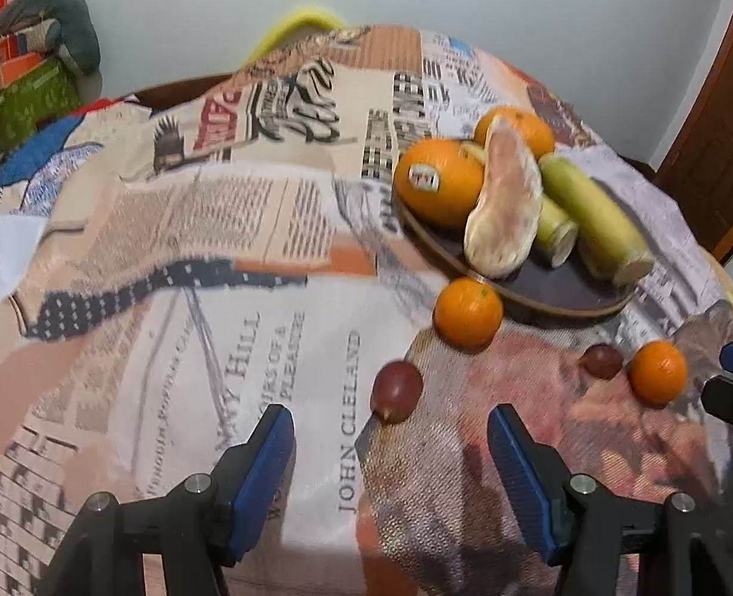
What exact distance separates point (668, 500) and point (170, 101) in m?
1.006

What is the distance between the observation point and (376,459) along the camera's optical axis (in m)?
0.132

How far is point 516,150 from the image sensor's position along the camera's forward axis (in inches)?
7.84

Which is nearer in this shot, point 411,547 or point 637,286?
point 411,547

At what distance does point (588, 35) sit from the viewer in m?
1.151

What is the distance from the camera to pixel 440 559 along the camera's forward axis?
10.6 cm

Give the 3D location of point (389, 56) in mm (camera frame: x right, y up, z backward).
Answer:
(29, 380, -486)

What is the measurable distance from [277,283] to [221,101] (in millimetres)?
267

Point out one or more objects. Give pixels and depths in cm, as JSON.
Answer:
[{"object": "dark round plate", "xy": [565, 297], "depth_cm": 20.3}, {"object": "newspaper-print cloth", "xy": [183, 267], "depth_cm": 17.8}, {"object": "peeled pomelo wedge", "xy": [502, 201], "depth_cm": 19.6}]

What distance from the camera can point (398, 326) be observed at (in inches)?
6.93

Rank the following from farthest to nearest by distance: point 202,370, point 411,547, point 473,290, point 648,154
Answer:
1. point 648,154
2. point 473,290
3. point 202,370
4. point 411,547

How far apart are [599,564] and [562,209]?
237 millimetres

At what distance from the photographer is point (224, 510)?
0.067 meters

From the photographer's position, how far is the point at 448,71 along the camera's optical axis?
0.501 m

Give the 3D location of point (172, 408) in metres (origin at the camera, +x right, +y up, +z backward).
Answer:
(-0.081, -0.044, -0.131)

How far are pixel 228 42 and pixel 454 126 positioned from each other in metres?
1.245

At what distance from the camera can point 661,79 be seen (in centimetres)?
127.4

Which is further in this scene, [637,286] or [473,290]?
[637,286]
